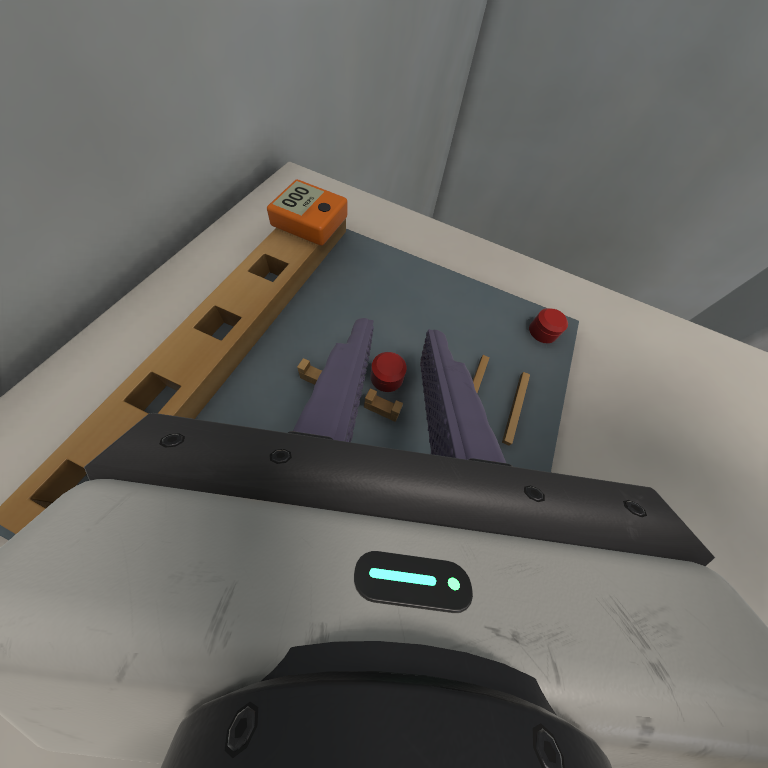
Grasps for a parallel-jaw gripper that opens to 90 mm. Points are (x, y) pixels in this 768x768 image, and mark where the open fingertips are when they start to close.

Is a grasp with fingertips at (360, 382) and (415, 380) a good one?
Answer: Yes

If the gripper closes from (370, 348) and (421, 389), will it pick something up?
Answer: Yes

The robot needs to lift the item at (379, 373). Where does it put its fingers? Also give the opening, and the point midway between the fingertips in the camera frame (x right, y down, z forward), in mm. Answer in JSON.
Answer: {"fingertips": [[355, 369], [418, 383]], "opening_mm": 46, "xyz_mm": [2, -5, 230]}

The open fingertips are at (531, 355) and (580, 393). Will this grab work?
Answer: No

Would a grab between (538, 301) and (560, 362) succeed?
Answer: Yes

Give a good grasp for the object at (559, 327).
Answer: [[521, 314], [567, 346]]

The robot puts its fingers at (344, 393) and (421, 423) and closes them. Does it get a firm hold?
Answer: Yes

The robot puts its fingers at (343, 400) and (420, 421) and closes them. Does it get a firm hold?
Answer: Yes

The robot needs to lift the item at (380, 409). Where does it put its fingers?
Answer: [[348, 394], [417, 423]]

